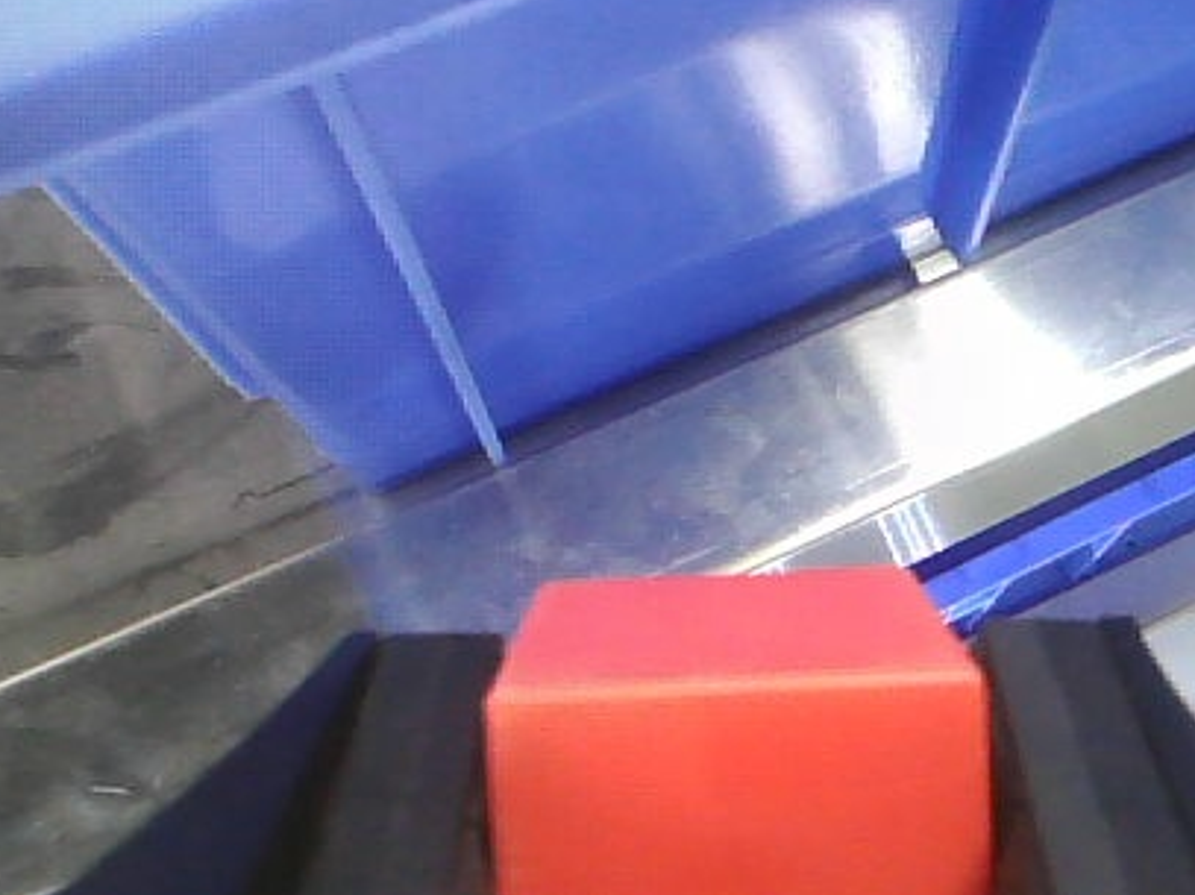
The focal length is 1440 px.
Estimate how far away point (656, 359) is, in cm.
27.0
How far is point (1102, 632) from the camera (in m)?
0.107
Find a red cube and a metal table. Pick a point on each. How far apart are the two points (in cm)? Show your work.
Red cube: at (723, 823), depth ≈ 9.7 cm
Metal table: at (104, 691), depth ≈ 24.9 cm
Gap in the image plane ≈ 10.9 cm
Depth gap = 24.9 - 9.7 = 15.2 cm
Distance = √(gap in the image plane² + depth gap²) = √(10.9² + 15.2²) = 18.7 cm
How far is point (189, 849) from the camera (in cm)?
8.2
